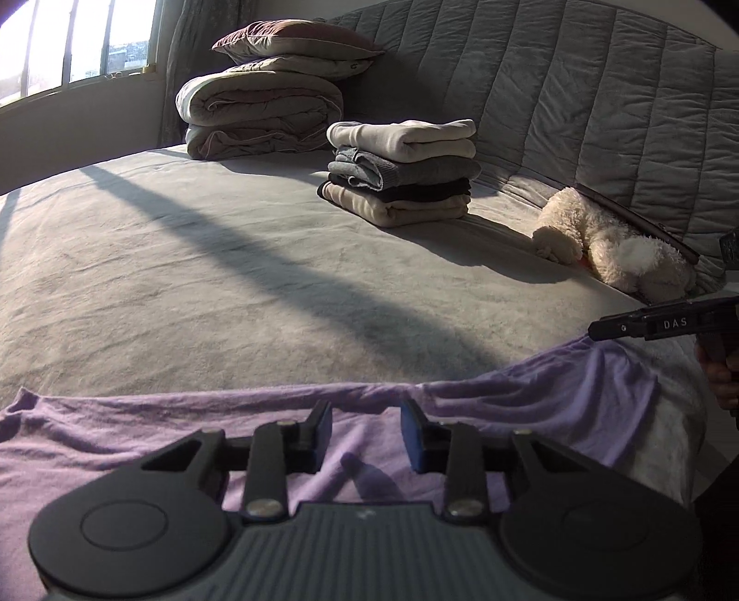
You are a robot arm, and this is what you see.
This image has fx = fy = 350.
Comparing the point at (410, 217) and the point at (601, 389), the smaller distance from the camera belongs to the point at (601, 389).
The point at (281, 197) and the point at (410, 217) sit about 21.7 centimeters from each other.
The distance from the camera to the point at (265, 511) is 5.9 centimeters.
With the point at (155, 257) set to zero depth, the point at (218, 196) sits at 19.1 centimeters.
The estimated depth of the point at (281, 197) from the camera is 53.3 centimeters.
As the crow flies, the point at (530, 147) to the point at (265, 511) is 84.8 centimeters.
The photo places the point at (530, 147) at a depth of 65.6 centimeters.
